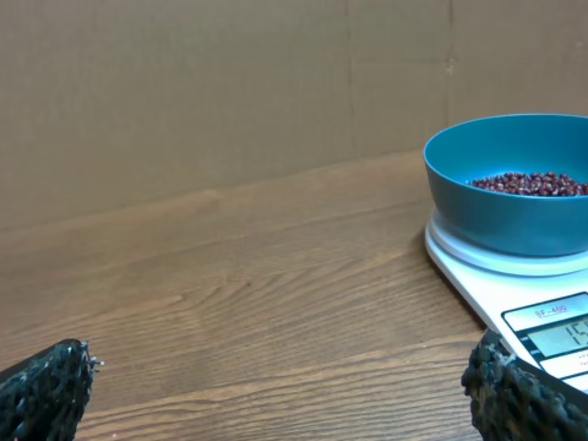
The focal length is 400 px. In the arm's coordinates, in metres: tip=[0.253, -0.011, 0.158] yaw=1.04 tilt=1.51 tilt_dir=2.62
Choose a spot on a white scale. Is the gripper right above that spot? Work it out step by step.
White scale: pixel (578, 310)
Where the gripper would land: below the picture
Error right in the picture ≈ 0.187 m
Error up in the picture ≈ 0.146 m
Picture right, in the arm's axes = (cos(yaw), sin(yaw)) = (cos(1.04), sin(1.04)) = (0.506, 0.862)
Picture up, in the arm's axes = (-sin(yaw), cos(yaw)) = (-0.862, 0.506)
Move = error right × picture right + error up × picture up = 0.187 × (0.506, 0.862) + 0.146 × (-0.862, 0.506) = (-0.031, 0.235) m
Goal = tip + move = (0.253, -0.011) + (-0.031, 0.235) = (0.222, 0.224) m
Length of the move = √((-0.031)² + 0.235²) = 0.237 m
Lined up (within 0.02 m)? 0.237 ≥ 0.02, so no
